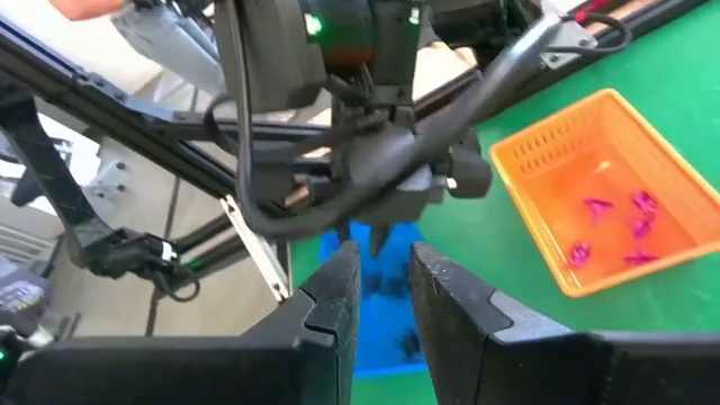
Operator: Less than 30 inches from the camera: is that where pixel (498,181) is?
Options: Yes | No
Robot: Yes
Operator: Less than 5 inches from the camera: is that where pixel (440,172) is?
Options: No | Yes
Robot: No
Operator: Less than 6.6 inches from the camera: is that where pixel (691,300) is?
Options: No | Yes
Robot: No
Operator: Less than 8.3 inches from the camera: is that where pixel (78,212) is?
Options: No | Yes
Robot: No
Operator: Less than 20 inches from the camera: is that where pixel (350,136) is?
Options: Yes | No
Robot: Yes
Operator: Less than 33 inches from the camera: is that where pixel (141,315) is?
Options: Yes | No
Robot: No
